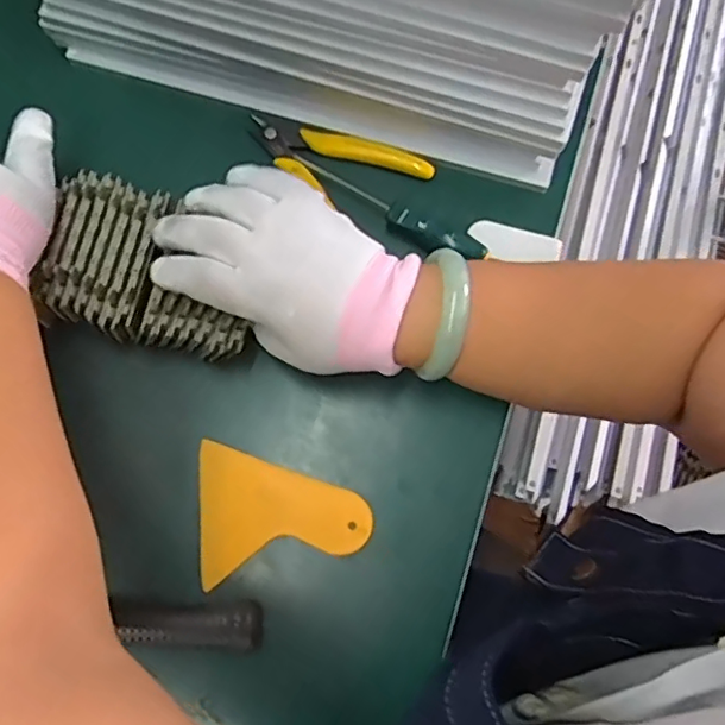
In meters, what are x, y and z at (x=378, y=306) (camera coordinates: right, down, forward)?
(0.008, -0.030, 0.355)

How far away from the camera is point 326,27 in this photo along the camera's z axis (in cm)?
38.2

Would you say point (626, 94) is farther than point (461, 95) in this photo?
Yes

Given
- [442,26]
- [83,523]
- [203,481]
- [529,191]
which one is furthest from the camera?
[529,191]

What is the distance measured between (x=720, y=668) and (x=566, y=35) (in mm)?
294

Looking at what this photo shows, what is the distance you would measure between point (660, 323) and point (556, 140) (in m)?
0.125

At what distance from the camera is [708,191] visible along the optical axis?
0.650 m

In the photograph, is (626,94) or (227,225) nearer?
(227,225)

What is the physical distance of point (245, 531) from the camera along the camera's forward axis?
39.6 cm

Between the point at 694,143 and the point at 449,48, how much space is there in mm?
388

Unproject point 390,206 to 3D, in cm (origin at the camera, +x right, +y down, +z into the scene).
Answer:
(1.8, -10.1, 43.7)

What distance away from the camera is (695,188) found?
644 millimetres

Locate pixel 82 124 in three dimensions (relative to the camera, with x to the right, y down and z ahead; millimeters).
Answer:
(-188, -160, 454)

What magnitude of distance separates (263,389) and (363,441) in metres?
0.071

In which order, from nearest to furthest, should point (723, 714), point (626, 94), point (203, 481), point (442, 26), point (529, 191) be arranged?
point (723, 714) < point (442, 26) < point (203, 481) < point (529, 191) < point (626, 94)

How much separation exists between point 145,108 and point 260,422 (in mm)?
227

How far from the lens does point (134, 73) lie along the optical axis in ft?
1.489

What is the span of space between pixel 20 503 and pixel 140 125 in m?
0.295

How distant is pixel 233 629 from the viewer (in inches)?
14.66

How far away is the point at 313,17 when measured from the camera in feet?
1.242

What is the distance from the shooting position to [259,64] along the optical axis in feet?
1.379

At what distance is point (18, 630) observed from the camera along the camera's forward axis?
21.2 cm

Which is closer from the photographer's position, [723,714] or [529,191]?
[723,714]
